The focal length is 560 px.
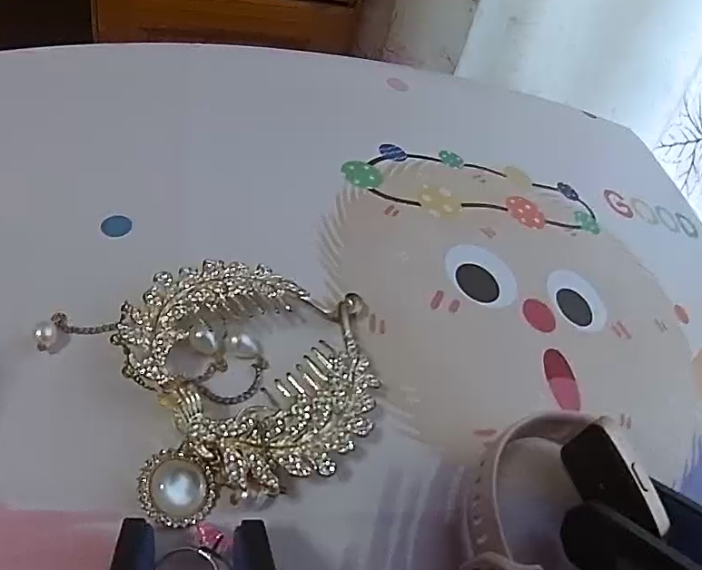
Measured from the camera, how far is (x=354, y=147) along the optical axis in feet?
0.786

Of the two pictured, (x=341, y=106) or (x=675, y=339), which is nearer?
(x=675, y=339)

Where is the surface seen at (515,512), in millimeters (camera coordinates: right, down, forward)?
(51, 62, 148)

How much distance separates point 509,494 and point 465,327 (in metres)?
0.058

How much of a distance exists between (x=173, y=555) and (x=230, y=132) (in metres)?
0.170

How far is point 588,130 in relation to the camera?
1.101 feet

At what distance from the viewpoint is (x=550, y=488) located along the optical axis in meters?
0.157

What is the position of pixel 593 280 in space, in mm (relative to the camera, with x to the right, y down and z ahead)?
(107, -6, 229)

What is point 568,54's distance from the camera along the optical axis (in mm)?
387

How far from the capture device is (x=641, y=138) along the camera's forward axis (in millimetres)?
381

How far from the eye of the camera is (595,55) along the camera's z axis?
382 millimetres

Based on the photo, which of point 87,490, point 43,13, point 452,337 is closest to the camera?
point 87,490

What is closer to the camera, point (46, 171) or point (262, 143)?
point (46, 171)

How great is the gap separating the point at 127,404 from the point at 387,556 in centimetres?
7.9

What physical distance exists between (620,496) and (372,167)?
15.6 centimetres

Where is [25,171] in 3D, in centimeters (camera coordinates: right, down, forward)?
(-11.9, -4.8, 18.4)

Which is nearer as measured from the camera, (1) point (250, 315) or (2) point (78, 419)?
(2) point (78, 419)

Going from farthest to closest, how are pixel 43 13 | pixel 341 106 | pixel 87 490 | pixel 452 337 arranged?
pixel 43 13, pixel 341 106, pixel 452 337, pixel 87 490

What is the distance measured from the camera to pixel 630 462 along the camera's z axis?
0.465 feet

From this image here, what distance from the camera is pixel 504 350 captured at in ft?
0.610

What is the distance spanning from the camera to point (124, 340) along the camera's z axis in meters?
0.138

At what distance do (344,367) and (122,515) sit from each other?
7.2cm
